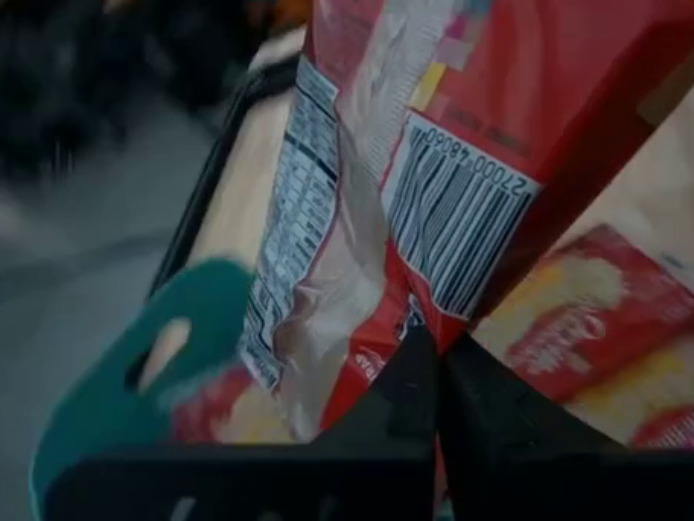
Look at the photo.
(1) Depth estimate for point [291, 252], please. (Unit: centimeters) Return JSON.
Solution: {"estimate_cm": 16.7}
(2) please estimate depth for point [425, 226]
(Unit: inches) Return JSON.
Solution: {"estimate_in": 4.0}
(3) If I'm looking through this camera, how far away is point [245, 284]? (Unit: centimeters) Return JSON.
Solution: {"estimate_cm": 38.8}
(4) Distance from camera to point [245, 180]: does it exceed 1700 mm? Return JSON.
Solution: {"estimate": false}
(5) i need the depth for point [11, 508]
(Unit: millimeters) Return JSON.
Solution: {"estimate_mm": 1710}
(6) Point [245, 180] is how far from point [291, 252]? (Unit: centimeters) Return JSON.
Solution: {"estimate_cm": 57.9}
